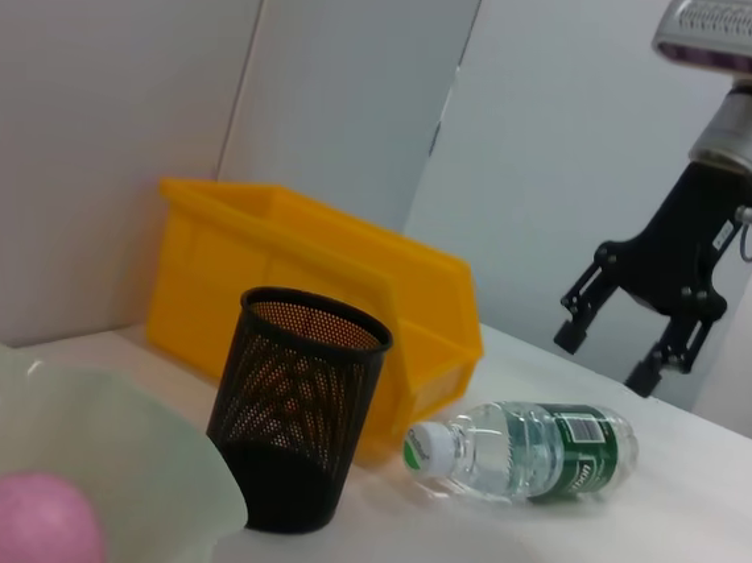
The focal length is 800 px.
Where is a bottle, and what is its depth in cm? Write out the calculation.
Location: (529, 448)
Edges: (518, 500), (523, 403)
Apparent size = sqrt((523 - 518)^2 + (500 - 403)^2) = 97 px
Actual size ≈ 6.1 cm
Distance = focal length * actual size / apparent size = 800 * 6.1 / 97 = 50.3 cm
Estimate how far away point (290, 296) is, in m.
0.450
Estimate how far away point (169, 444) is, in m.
0.355
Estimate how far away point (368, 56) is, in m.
0.762
